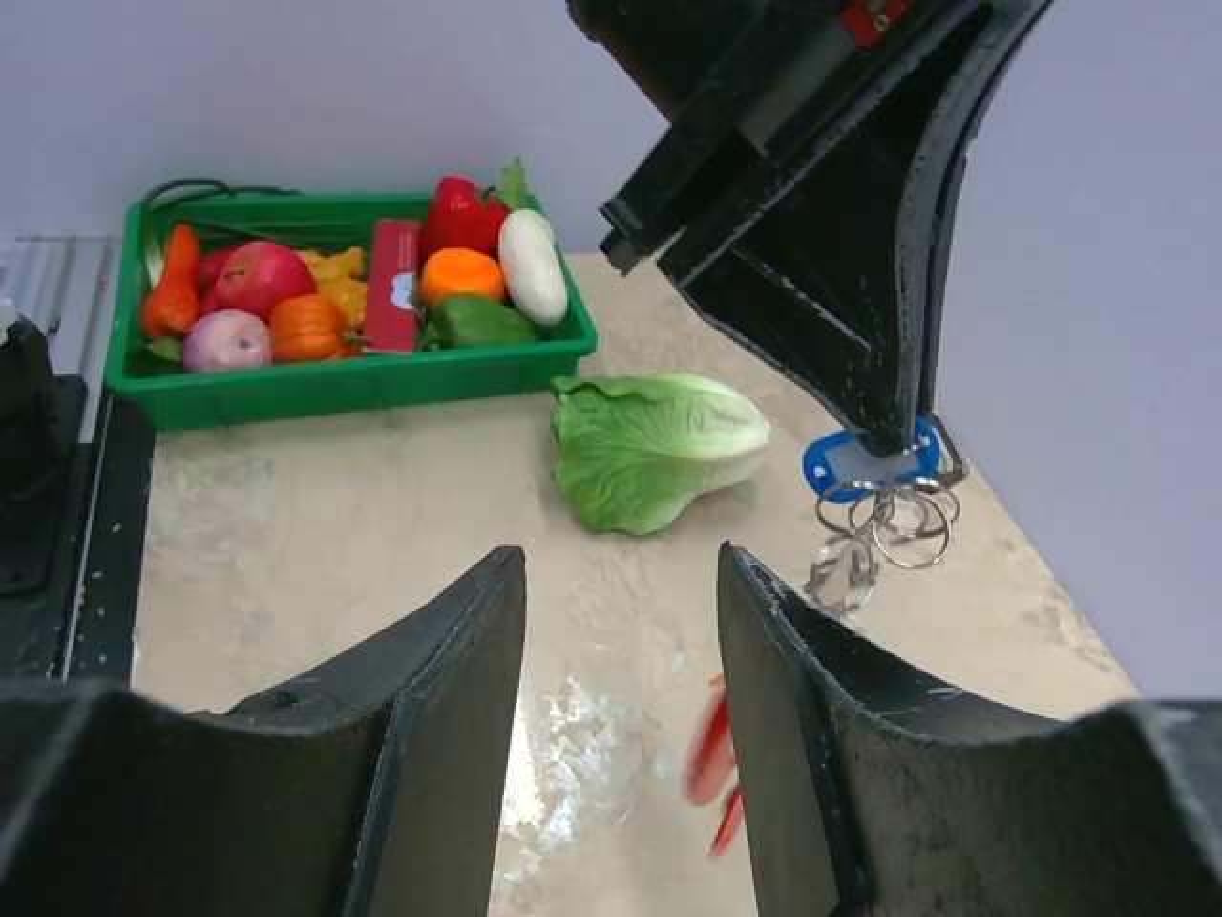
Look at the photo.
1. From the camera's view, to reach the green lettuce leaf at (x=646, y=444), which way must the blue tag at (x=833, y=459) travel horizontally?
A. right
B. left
B. left
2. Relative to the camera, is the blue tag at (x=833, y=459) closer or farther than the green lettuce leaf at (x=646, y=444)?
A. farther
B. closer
B. closer
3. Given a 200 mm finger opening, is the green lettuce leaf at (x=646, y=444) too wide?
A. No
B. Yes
A. No
